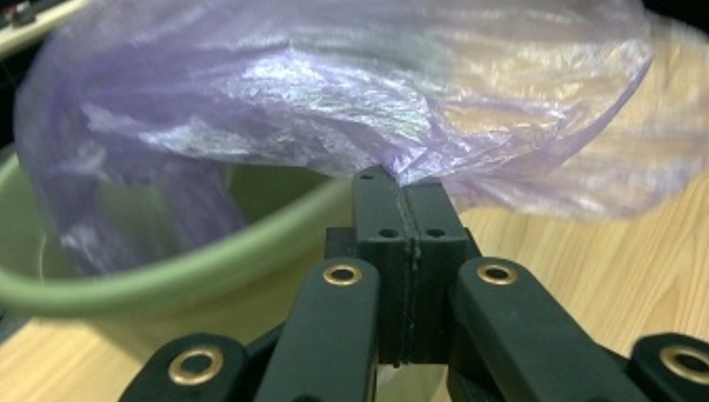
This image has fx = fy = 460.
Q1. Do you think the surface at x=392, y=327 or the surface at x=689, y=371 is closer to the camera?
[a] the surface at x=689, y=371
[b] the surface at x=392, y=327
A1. a

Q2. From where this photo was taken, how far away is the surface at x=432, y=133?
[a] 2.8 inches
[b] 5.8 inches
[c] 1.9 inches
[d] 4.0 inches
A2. b

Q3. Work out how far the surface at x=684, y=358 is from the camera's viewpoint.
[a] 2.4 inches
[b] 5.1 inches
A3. a

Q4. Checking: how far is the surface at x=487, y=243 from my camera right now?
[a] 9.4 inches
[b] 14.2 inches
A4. b

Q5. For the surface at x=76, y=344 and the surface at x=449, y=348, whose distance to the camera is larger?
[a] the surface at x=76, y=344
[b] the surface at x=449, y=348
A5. a

